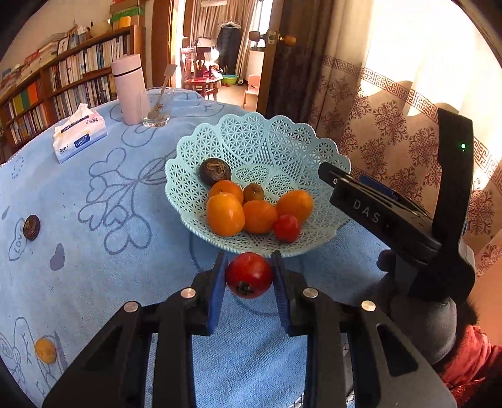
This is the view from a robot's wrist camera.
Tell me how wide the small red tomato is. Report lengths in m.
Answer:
0.027
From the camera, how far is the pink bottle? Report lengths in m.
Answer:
0.278
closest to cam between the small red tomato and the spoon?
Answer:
small red tomato
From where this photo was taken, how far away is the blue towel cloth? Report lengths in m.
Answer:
0.138
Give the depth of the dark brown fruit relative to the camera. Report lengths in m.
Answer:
0.221
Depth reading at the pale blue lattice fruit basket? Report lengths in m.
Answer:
0.271
